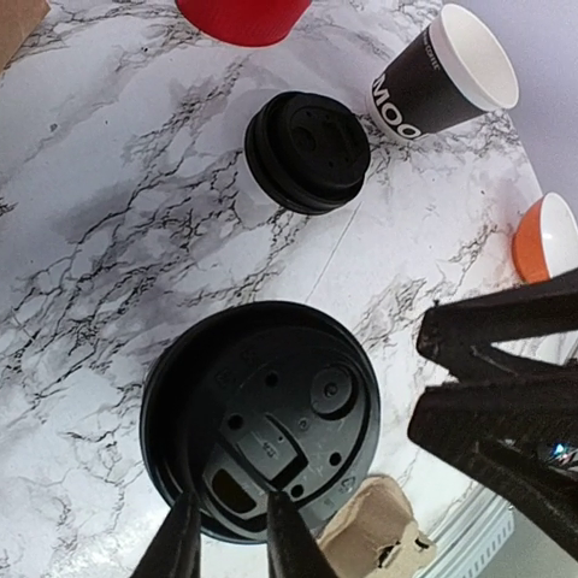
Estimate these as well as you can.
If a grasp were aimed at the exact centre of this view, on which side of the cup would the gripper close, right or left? left
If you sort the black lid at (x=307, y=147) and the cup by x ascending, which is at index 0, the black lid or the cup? the black lid
